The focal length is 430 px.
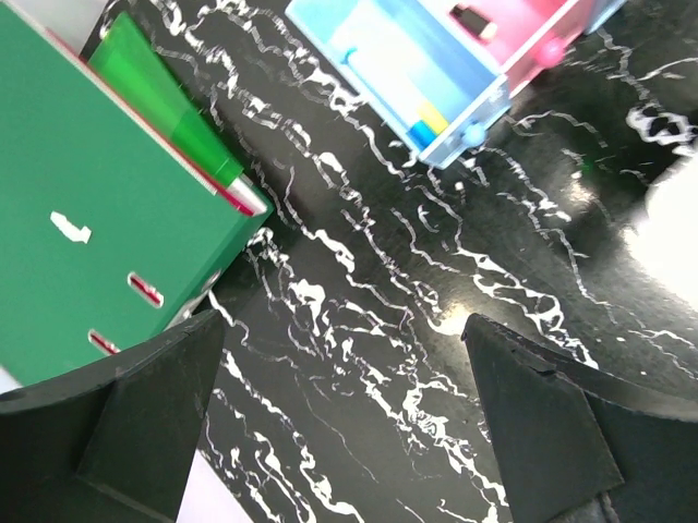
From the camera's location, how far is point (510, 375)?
0.361ft

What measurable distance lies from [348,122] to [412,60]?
0.08 m

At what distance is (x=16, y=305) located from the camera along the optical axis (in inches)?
16.70

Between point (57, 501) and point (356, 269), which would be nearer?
point (57, 501)

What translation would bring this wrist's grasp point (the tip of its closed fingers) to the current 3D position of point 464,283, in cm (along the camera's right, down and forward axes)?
(10.1, -0.3, 22.1)

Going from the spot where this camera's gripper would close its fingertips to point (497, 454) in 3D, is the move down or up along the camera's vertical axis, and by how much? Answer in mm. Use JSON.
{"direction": "down", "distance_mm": 34}

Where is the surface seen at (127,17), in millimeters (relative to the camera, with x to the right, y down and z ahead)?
(-253, -281, 476)

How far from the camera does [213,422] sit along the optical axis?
479 millimetres

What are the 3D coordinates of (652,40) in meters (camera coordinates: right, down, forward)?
(0.222, -0.165, 0.309)

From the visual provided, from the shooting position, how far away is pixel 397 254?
1.277 feet

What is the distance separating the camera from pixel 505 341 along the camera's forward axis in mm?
115

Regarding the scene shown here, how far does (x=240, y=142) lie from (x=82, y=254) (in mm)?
186

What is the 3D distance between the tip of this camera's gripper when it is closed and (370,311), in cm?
25.5

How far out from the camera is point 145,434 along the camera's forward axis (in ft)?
0.30

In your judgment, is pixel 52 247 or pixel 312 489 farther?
pixel 312 489

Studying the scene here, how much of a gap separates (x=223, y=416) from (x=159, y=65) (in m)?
0.39

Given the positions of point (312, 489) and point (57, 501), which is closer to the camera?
point (57, 501)

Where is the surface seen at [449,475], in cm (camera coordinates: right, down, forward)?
(9.1, 19.3, 38.8)

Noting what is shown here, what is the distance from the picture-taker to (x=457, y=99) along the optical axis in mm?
354

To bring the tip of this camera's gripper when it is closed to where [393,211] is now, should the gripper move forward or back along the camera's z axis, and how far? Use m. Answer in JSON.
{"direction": "forward", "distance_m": 0.238}

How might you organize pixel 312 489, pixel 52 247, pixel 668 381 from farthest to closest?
pixel 312 489, pixel 52 247, pixel 668 381

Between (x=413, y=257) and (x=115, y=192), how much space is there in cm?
27.3

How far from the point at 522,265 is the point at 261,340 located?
26.8cm

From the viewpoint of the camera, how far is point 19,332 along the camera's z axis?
0.43 meters

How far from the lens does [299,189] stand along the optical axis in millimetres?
419

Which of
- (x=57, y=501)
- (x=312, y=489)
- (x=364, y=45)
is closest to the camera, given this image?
(x=57, y=501)

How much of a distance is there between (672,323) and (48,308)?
1.811 ft
